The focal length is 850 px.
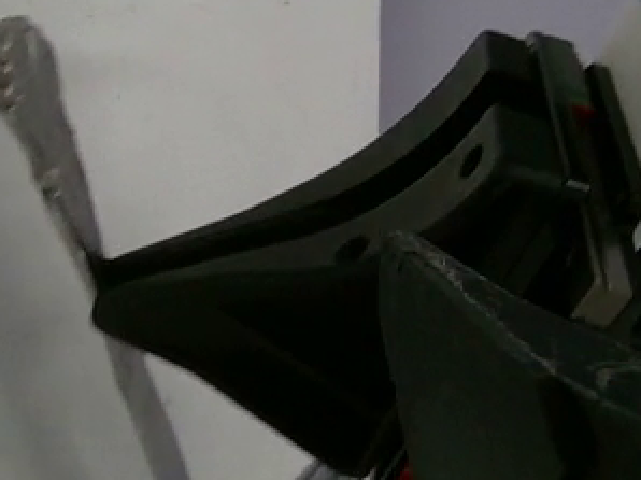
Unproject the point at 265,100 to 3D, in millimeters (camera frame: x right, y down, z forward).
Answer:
(-31, -78, 468)

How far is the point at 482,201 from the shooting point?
16.2 centimetres

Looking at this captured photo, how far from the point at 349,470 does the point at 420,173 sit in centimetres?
7.6

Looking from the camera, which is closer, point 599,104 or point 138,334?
point 599,104

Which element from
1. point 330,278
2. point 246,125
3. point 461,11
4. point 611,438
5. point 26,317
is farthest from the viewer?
point 461,11

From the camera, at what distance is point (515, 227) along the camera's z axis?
0.17 metres

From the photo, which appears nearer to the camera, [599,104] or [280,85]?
[599,104]

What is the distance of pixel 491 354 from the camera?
10.1 cm

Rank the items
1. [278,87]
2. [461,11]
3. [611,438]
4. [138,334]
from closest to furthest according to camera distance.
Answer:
[611,438] → [138,334] → [278,87] → [461,11]

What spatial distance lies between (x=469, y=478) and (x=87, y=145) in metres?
0.24

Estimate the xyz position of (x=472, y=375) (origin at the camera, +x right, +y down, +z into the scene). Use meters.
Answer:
(0.018, 0.016, 0.107)

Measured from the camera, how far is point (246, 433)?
18.85 inches

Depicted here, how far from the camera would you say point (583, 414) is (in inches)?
3.19

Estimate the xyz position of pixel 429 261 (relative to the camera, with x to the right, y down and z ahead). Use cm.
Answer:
(1.5, 0.3, 12.9)

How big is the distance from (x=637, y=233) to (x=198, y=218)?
26.6 centimetres

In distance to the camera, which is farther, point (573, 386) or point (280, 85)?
point (280, 85)

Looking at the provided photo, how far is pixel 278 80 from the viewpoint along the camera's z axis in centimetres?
48.3

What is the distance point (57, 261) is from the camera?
0.30 m

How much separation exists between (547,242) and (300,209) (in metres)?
0.06

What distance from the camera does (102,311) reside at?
0.22 meters

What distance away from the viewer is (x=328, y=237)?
0.20 m

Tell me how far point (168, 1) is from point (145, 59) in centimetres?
3.3
